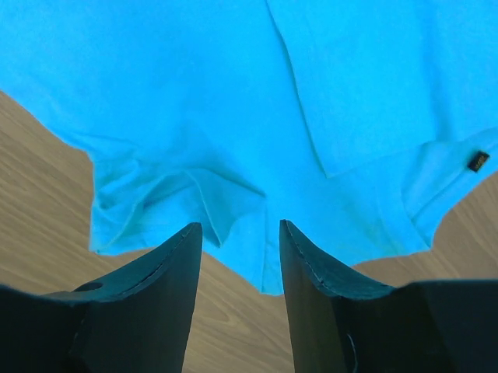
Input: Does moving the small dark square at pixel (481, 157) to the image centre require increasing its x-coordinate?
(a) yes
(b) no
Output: b
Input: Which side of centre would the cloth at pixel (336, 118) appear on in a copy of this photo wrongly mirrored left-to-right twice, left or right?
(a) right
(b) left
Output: a
